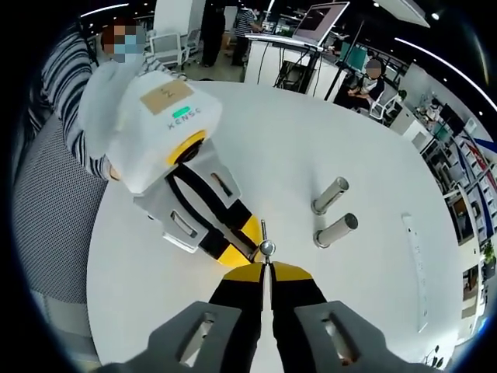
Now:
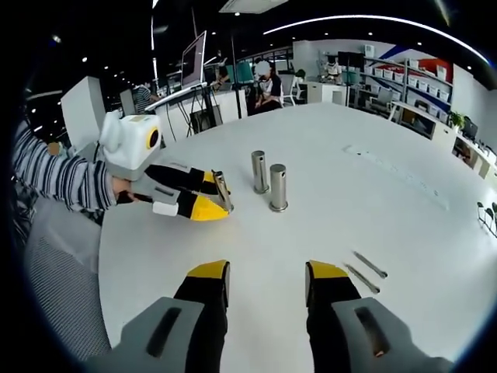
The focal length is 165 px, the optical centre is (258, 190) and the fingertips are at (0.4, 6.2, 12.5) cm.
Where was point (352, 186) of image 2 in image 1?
[383, 263]
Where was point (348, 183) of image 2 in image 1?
[383, 256]
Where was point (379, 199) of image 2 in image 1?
[390, 289]
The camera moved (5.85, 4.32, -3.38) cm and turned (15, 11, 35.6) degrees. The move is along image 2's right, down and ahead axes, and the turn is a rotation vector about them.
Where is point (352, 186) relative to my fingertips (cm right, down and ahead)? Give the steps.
Same point in image 1: (383, 263)
Lens distortion: too large to triangulate
Depth by eye ≈ 25.1 cm
Right of the camera ≈ 16.1 cm
Down from the camera ≈ -0.6 cm
From the fingertips = (right, down, depth) − fingertips = (16.1, -0.6, 25.1) − (0.4, 6.2, 12.5) = (15.7, -6.8, 12.6) cm
Would the fingertips close on that exact spot? no
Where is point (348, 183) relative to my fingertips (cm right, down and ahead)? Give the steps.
Same point in image 1: (383, 256)
Lens distortion: too large to triangulate
Depth by eye ≈ 26.0 cm
Right of the camera ≈ 15.8 cm
Down from the camera ≈ -1.3 cm
From the fingertips = (right, down, depth) − fingertips = (15.8, -1.3, 26.0) − (0.4, 6.2, 12.5) = (15.4, -7.5, 13.5) cm
Would the fingertips close on that exact spot? no
